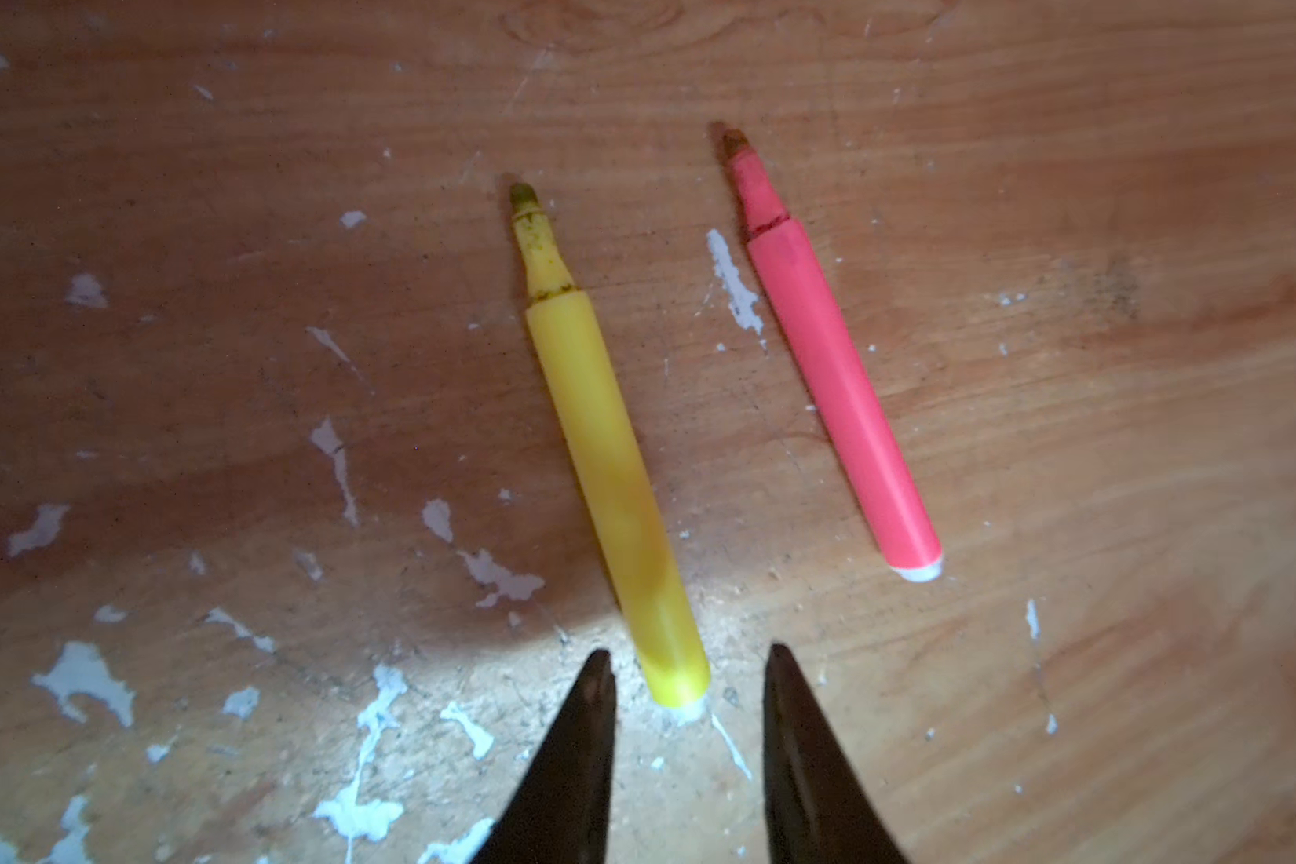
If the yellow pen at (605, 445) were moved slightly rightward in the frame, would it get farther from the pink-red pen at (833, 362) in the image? no
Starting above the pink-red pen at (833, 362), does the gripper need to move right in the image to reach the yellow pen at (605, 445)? no
